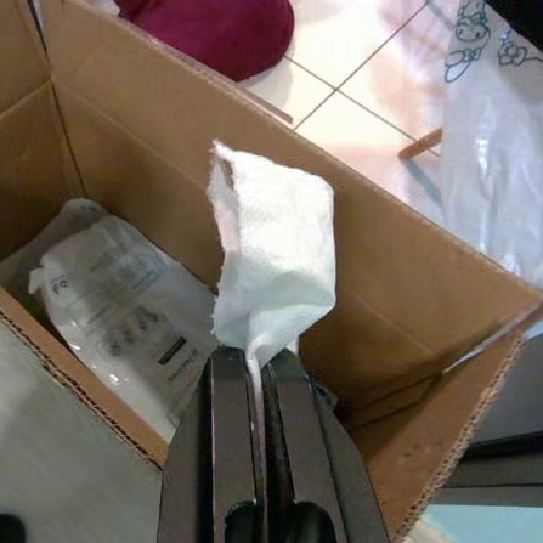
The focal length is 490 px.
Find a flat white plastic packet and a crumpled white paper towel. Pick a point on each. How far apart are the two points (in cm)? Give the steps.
Flat white plastic packet: at (118, 316), depth ≈ 49.1 cm
Crumpled white paper towel: at (271, 260), depth ≈ 8.7 cm
Difference in the image plane ≈ 10.6 cm
Depth difference = 49.1 − 8.7 = 40.4 cm
Straight-line distance = √(difference in the image plane² + depth difference²) = √(10.6² + 40.4²) = 41.8 cm
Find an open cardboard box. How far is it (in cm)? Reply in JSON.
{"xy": [123, 159], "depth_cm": 45.8}
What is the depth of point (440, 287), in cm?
30.4
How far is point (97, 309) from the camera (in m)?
0.477
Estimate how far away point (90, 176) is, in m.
0.544
